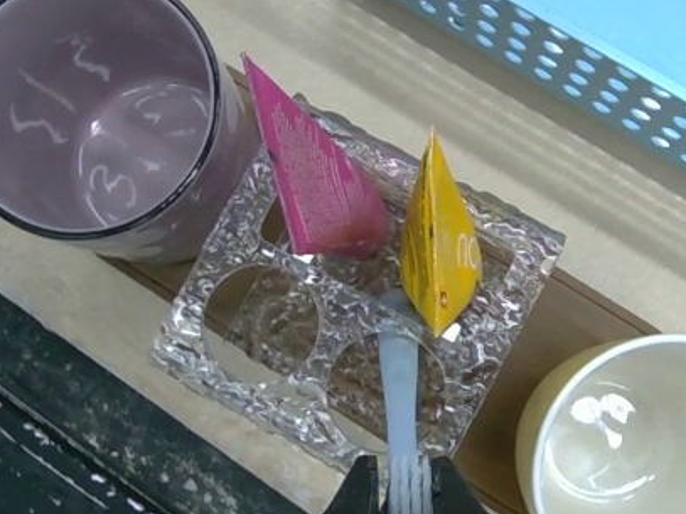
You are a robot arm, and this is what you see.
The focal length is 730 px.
The yellow toothpaste at (437,236) is how far from the camera?
Answer:
6.3 inches.
Based on this photo, what's the distance between the spot at (263,467) and the yellow toothpaste at (437,236)?
Answer:
8.1 inches.
I need to know which is nearer the camera, the spot at (366,16) or the tray at (585,315).
Answer:
The tray at (585,315).
distance camera the spot at (263,467)
Answer:
13.1 inches.
